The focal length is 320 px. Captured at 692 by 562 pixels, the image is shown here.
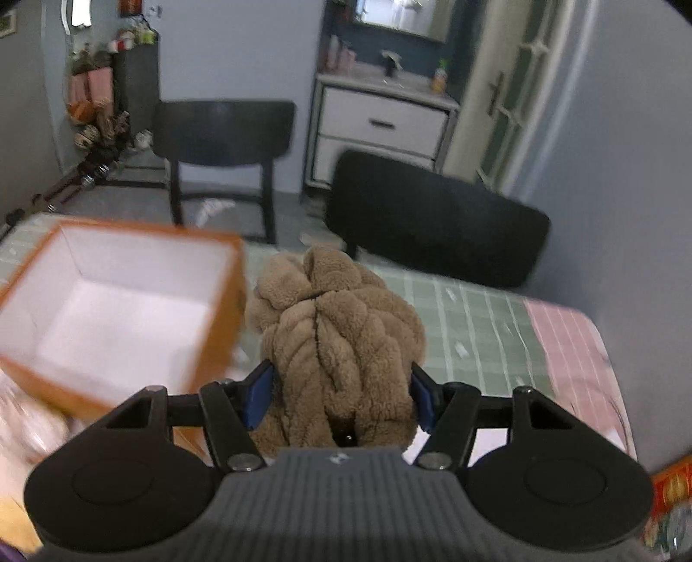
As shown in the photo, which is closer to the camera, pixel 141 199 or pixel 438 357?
pixel 438 357

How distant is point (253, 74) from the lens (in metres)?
1.365

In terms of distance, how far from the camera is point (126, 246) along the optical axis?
1.085 ft

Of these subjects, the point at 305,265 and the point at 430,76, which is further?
the point at 430,76

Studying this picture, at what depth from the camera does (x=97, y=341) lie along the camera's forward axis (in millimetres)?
330

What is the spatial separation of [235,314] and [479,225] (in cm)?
42.1

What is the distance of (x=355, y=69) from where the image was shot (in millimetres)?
1739

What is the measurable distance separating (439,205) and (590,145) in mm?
473

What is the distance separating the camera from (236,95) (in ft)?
4.759

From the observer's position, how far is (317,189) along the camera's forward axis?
6.595 ft

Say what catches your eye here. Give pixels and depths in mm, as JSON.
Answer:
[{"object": "brown fluffy plush", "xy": [342, 342], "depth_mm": 126}]

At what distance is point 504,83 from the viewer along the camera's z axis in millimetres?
1166

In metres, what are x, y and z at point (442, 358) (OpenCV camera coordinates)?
(0.130, 0.086, 0.403)

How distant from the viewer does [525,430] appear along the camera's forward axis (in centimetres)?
6.3

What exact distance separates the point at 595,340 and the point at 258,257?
2.057 feet

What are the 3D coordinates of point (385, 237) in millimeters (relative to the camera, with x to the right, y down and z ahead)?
(74, -98, 567)

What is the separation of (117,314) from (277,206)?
1653 millimetres
